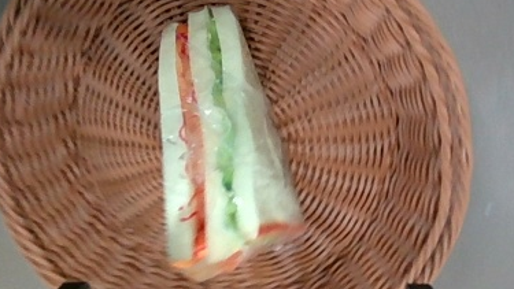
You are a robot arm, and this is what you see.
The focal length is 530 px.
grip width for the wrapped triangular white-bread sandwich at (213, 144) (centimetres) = 6.1
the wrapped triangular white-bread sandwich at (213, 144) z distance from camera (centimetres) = 26.5
